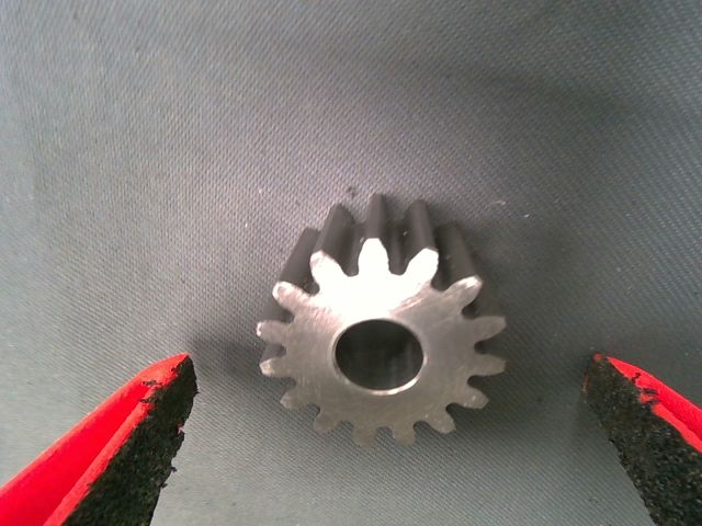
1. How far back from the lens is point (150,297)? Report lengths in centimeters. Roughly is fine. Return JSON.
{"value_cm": 10}
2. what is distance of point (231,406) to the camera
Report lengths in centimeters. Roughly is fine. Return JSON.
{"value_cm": 11}
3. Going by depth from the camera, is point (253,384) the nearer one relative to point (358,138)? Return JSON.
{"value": false}
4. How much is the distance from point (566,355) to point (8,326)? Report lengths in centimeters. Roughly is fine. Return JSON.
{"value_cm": 14}
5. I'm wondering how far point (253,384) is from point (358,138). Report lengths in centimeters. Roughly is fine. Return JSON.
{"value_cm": 7}
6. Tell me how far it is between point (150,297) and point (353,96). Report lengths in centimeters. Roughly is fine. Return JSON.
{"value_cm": 7}
